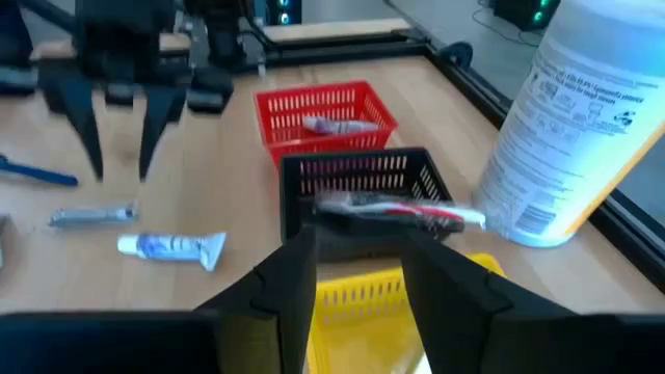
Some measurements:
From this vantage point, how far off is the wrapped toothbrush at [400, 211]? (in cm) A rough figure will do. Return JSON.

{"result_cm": 30}

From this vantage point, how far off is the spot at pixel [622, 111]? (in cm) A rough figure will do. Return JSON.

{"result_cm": 23}

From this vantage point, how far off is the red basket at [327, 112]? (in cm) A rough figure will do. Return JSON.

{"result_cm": 46}

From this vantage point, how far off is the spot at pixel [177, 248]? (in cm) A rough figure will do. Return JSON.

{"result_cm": 30}

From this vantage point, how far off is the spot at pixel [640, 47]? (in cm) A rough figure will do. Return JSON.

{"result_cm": 20}

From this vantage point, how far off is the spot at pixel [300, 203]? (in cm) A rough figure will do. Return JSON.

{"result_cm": 37}

